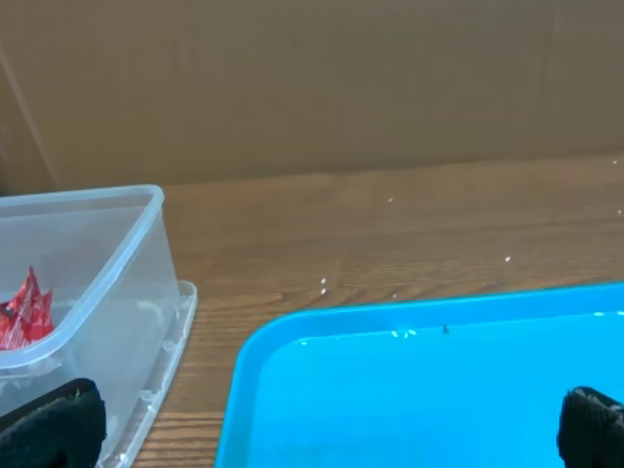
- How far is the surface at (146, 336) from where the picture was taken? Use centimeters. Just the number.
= 33.2
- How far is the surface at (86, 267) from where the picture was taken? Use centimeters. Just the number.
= 40.6
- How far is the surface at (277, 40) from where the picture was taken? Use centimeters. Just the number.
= 54.6
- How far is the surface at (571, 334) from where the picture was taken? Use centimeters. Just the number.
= 30.9
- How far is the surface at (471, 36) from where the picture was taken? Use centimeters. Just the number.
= 52.4
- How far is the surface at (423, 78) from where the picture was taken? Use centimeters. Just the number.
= 55.4
